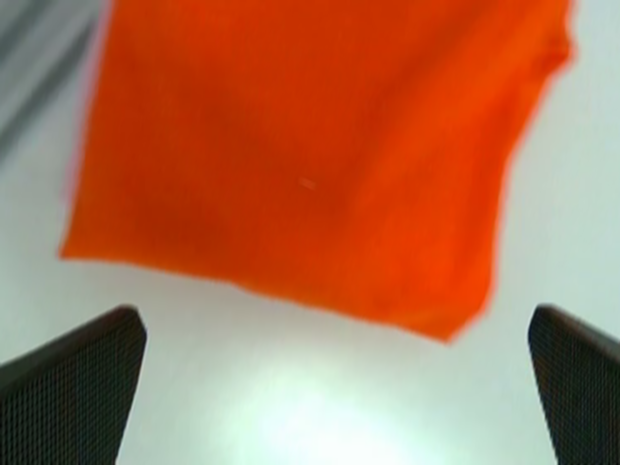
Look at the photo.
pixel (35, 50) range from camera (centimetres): 34
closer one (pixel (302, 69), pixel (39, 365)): pixel (39, 365)
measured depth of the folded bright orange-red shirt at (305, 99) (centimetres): 26
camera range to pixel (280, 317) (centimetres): 33
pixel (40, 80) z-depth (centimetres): 34
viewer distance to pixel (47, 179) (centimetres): 33
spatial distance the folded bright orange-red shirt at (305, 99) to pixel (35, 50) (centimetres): 16
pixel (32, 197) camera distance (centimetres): 33
